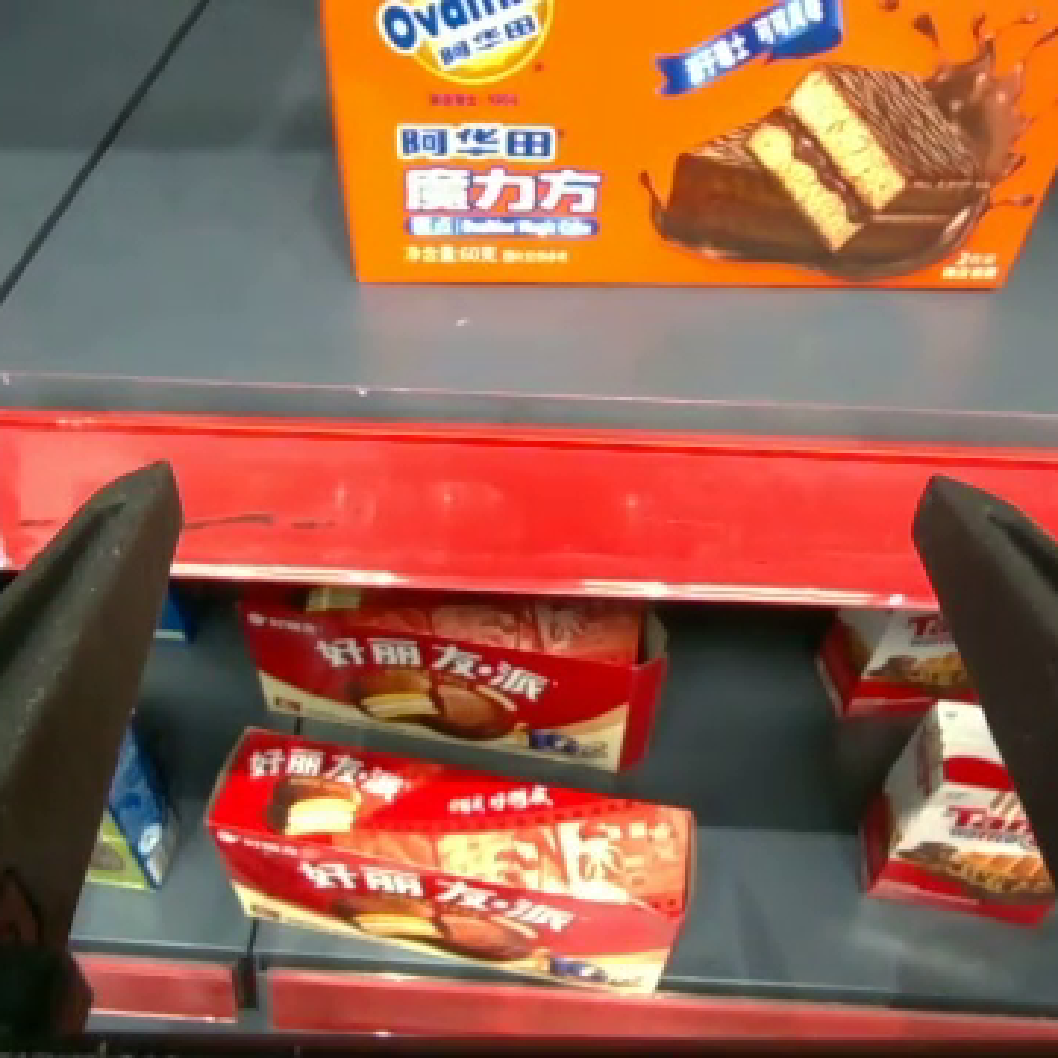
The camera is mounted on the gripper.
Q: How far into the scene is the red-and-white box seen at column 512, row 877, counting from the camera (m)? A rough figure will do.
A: ~0.48 m.
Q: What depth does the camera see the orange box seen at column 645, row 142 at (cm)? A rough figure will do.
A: ~24 cm.
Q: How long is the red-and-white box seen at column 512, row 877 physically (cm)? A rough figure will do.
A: ~24 cm.
